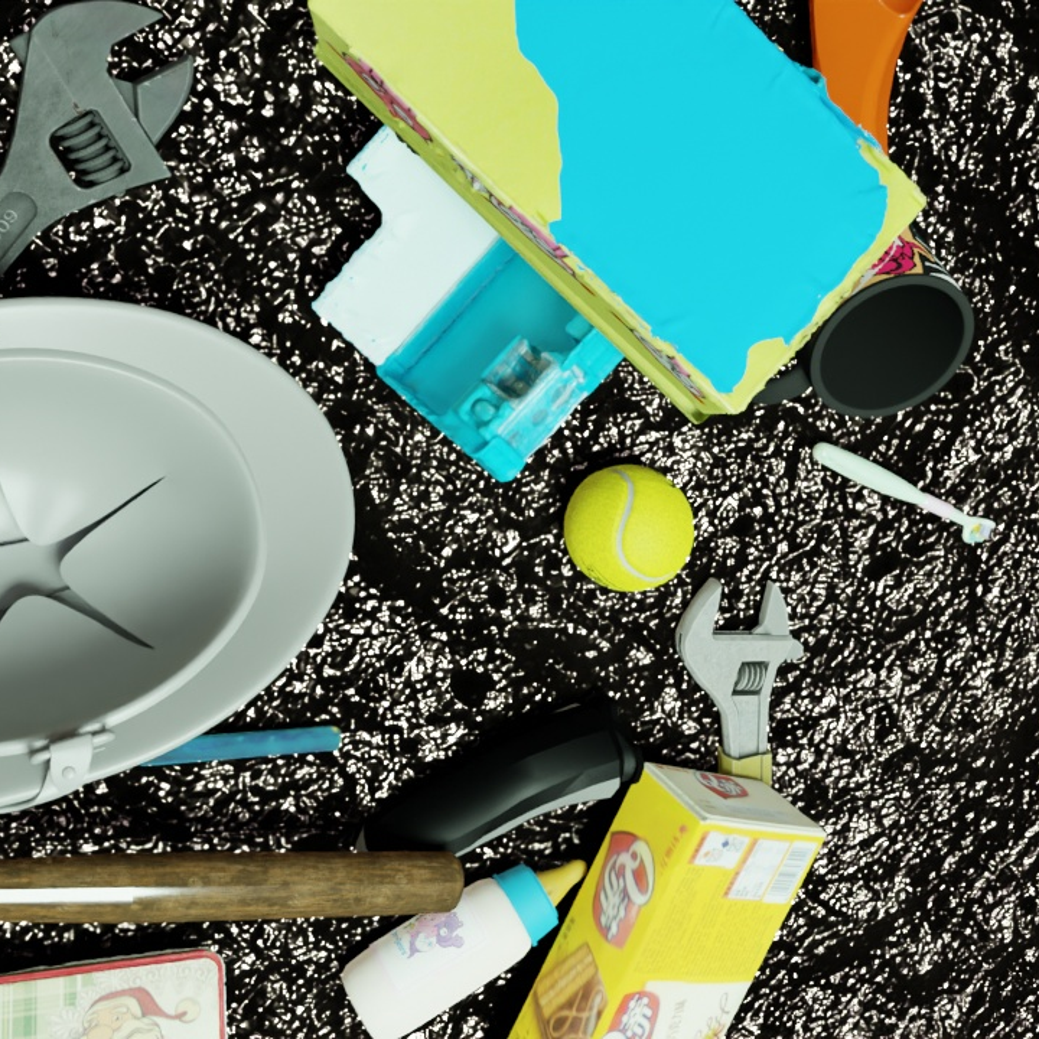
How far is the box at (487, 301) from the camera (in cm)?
57.0
